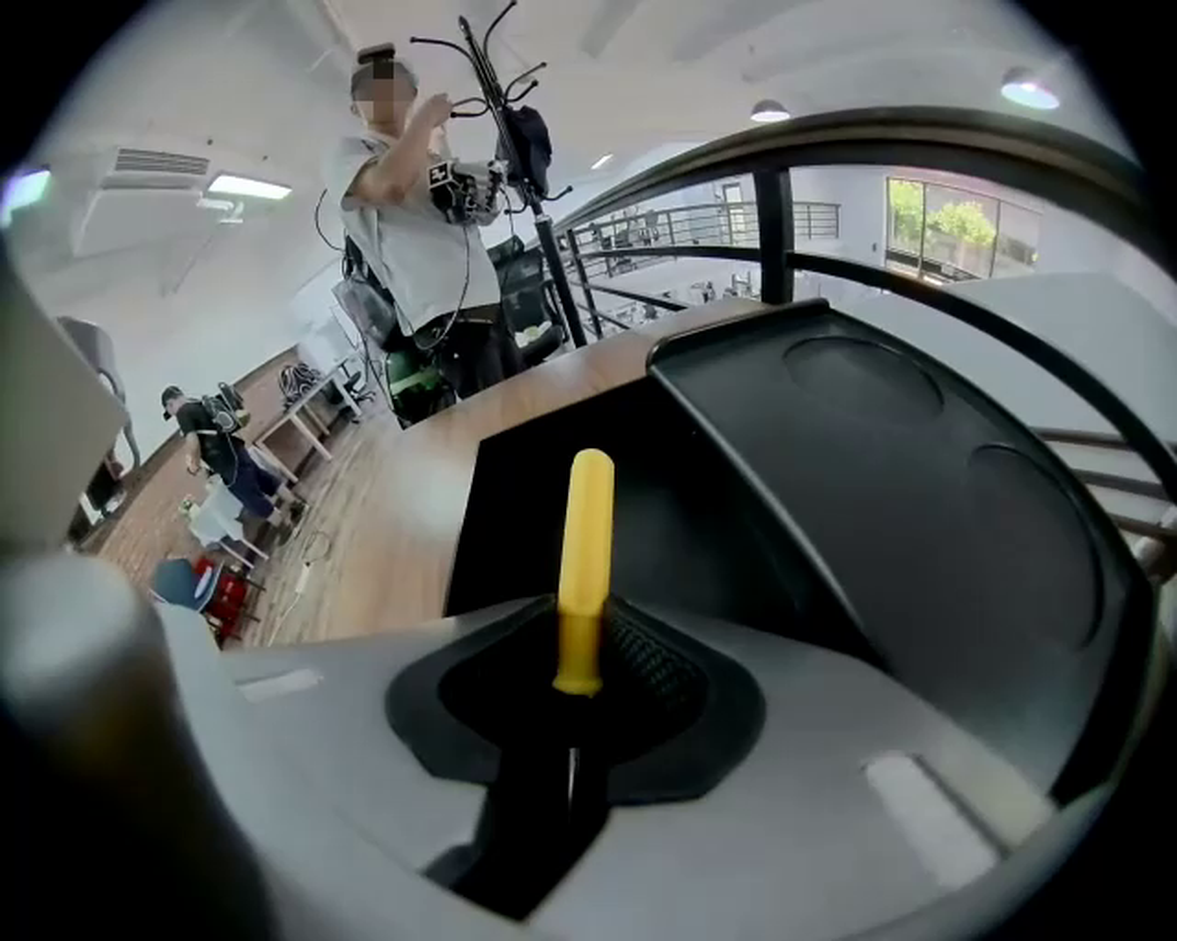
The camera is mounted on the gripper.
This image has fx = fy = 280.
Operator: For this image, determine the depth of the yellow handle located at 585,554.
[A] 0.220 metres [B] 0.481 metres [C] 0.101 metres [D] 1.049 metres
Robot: C
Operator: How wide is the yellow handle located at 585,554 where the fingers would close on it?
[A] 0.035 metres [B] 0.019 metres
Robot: B
